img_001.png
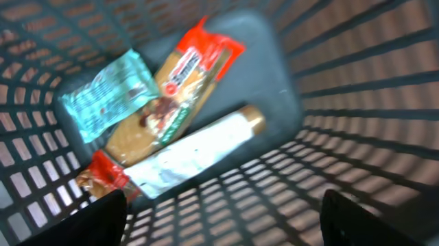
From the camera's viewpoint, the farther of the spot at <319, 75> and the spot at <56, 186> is the spot at <319, 75>.
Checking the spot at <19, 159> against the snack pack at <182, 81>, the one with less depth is the spot at <19, 159>.
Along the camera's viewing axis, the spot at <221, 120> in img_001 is 346 mm out.
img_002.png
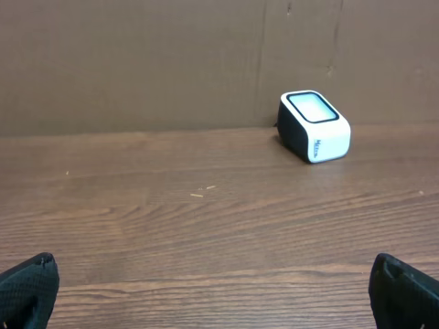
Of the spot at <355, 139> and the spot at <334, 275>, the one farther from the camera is the spot at <355, 139>.
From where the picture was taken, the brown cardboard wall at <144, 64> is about 578 mm away.
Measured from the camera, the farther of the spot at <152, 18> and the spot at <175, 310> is the spot at <152, 18>.
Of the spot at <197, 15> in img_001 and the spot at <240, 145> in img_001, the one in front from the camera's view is the spot at <197, 15> in img_001.
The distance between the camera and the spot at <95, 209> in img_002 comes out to 395 mm.
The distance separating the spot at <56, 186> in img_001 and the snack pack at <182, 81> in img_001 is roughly 206 mm.
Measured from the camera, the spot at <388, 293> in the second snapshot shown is 71 mm away.
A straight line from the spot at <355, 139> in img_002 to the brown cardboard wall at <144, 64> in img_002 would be 448 mm long.
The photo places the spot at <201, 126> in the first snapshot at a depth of 366 mm.
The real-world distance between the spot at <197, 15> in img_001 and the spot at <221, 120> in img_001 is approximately 153 mm.
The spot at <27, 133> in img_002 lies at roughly 625 mm from the camera.
